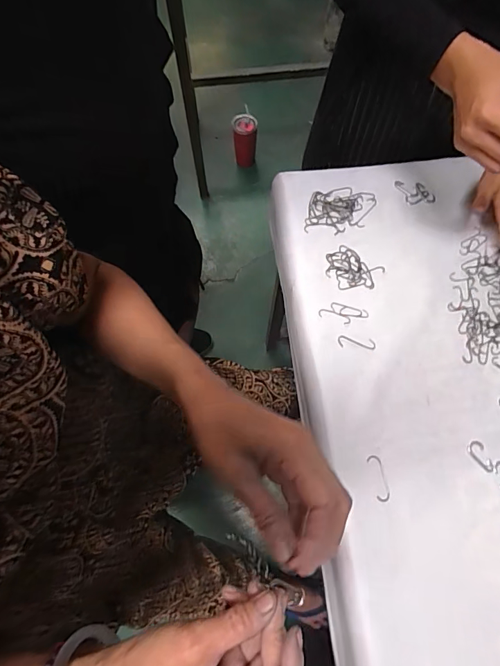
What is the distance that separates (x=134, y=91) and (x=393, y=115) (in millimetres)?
344

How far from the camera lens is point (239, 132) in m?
1.39

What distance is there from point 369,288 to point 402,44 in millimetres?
284

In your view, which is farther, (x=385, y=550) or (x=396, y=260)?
(x=396, y=260)

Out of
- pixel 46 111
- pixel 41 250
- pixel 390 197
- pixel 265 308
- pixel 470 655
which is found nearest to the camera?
pixel 41 250

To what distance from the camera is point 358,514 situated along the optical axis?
0.43 meters

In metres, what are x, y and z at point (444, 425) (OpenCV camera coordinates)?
(0.229, 0.109, 0.472)

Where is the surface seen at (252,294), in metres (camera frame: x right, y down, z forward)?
(0.008, -0.126, 1.313)

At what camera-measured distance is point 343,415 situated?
18.54 inches

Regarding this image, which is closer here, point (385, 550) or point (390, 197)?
point (385, 550)

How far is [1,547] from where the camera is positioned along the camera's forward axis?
11.12 inches

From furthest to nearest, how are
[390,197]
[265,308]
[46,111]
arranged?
[265,308], [390,197], [46,111]

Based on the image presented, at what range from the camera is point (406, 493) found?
44.6cm

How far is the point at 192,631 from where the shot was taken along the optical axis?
23.9 centimetres

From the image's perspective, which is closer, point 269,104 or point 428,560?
point 428,560

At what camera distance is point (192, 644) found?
0.23 meters

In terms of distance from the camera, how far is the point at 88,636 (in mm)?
296

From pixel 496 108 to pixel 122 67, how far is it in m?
0.38

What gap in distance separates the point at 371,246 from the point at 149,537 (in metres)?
0.51

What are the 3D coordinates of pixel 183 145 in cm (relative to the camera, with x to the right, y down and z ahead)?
(-20.8, -58.6, 124.8)

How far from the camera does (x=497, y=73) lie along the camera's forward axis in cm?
37.6

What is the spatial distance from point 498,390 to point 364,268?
0.22 metres

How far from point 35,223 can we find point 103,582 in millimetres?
436
